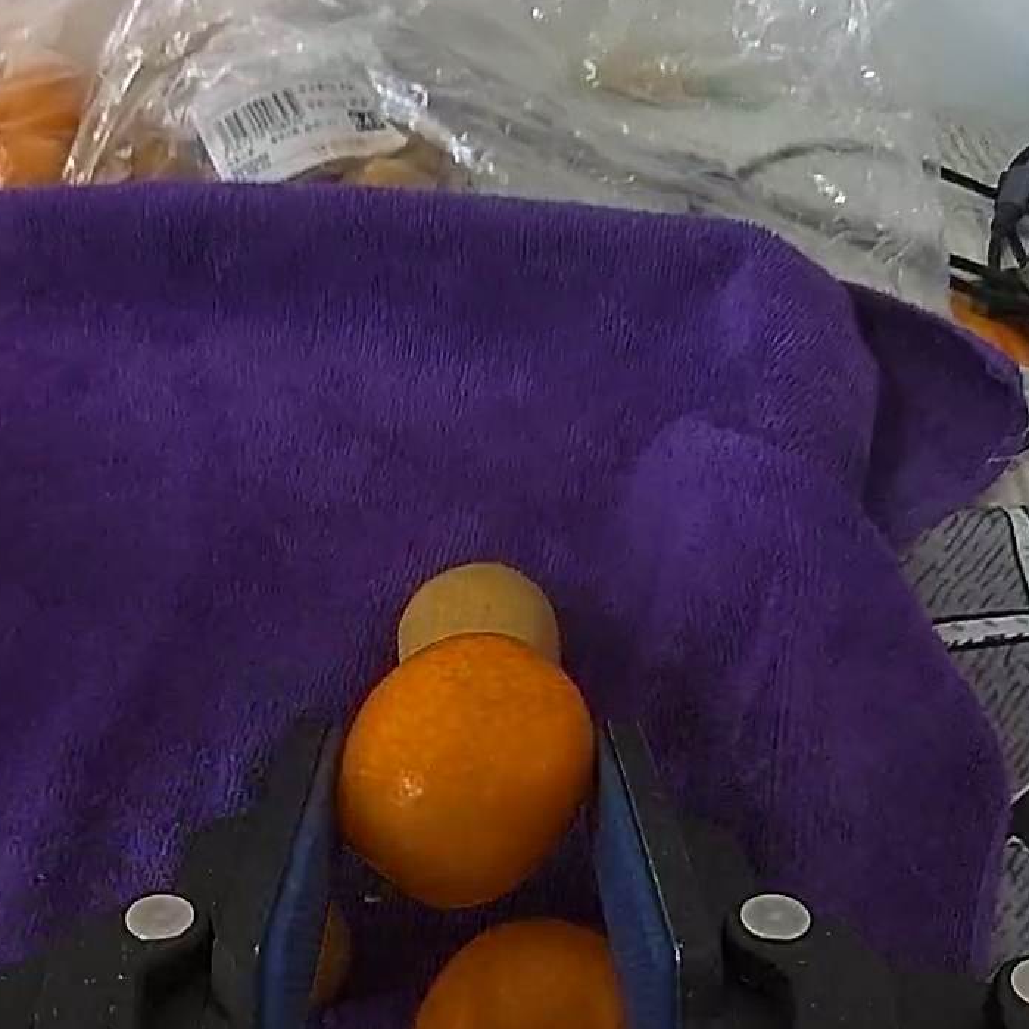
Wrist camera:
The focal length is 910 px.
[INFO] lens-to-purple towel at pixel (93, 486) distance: 0.18 meters
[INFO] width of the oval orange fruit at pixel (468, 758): 0.03 meters
